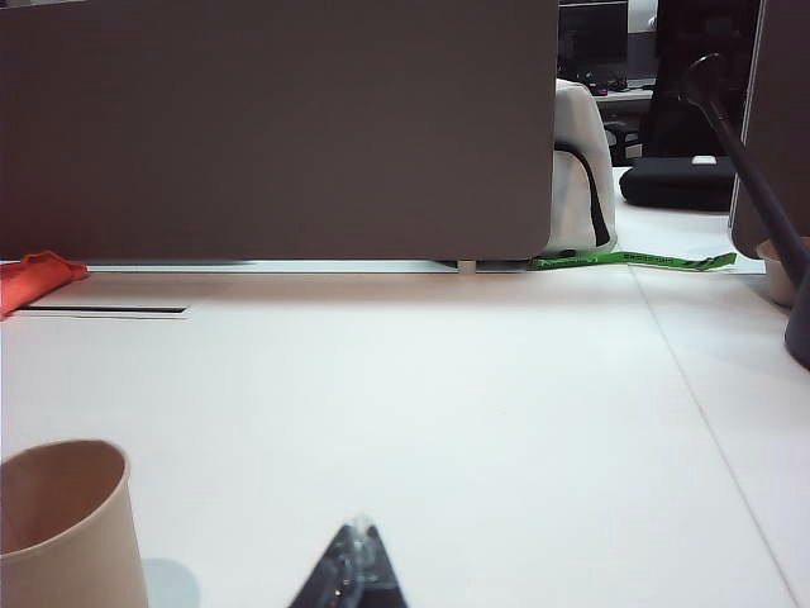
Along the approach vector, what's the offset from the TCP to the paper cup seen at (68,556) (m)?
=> approximately 0.077 m
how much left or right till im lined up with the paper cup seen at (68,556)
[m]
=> left 0.128 m
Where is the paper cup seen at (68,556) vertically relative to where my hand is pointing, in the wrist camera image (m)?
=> down 0.123 m
